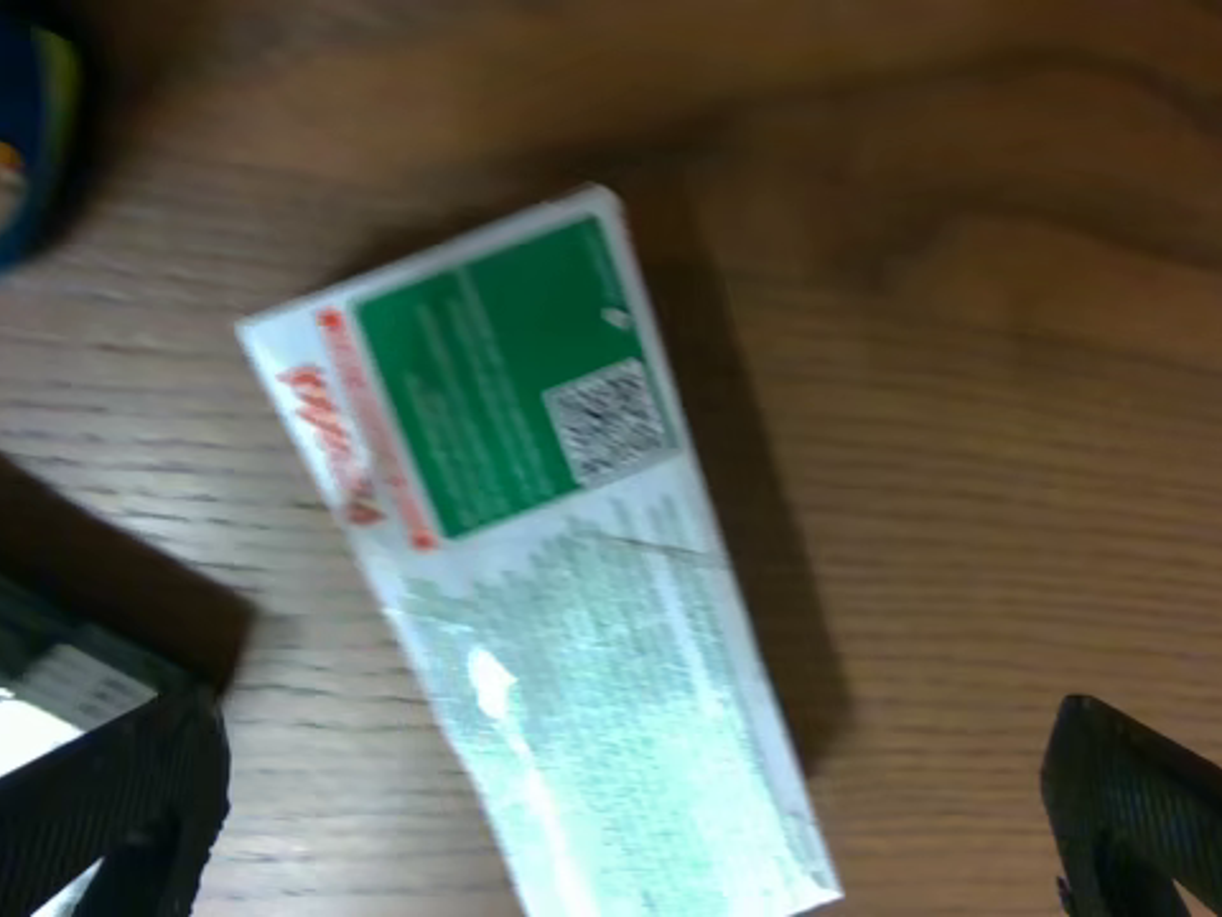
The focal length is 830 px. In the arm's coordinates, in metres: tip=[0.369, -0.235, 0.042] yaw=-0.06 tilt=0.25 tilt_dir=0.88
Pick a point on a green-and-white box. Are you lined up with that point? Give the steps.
Green-and-white box: pixel (464, 373)
Spot straight below the gripper: (607, 656)
Gap right in the picture ≈ -0.019 m
Gap up in the picture ≈ 0.042 m
Picture right, in the arm's axes = (cos(yaw), sin(yaw)) = (cos(-0.06), sin(-0.06)) = (0.998, -0.060)
Picture up, in the arm's axes = (-sin(yaw), cos(yaw)) = (0.060, 0.998)
Move = gap right × picture right + gap up × picture up = -0.019 × (0.998, -0.060) + 0.042 × (0.060, 0.998) = (-0.016, 0.043) m
Goal = tip + move = (0.369, -0.235) + (-0.016, 0.043) = (0.353, -0.192) m
Length of the move = √((-0.016)² + 0.043²) = 0.046 m
Lined up (within 0.02 m)? 0.046 ≥ 0.02, so no
